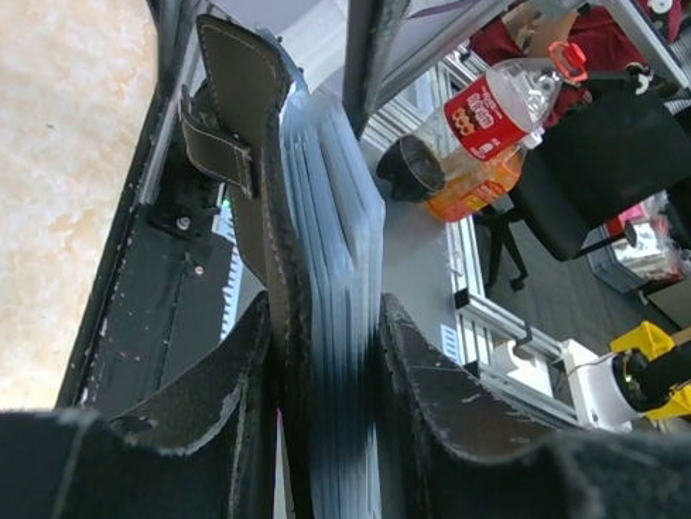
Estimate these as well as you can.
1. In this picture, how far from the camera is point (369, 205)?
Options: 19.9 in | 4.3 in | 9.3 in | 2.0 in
4.3 in
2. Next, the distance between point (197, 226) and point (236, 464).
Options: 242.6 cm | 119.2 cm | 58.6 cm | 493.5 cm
58.6 cm
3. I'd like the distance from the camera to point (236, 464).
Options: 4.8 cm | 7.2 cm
7.2 cm
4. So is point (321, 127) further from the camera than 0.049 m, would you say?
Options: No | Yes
Yes
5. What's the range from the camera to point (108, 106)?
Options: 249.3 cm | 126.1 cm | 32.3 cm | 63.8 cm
63.8 cm
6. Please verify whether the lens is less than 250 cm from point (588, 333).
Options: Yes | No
No
